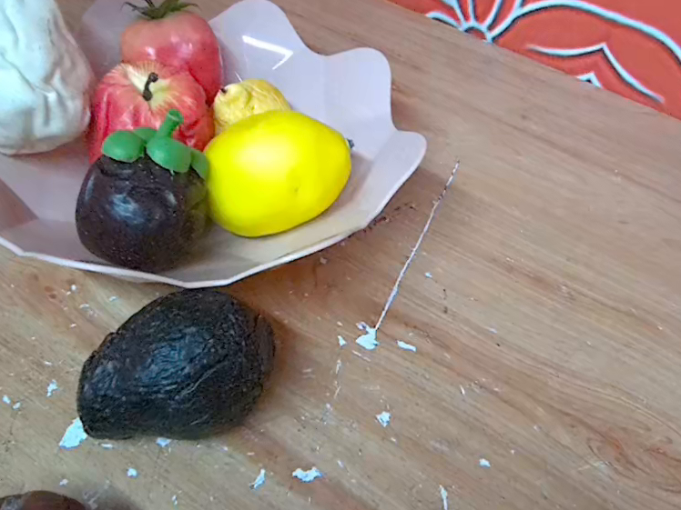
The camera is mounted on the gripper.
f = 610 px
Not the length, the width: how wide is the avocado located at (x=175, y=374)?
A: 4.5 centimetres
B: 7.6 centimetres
B: 7.6 centimetres
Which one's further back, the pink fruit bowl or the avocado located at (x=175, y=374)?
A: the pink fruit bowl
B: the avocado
A: the pink fruit bowl
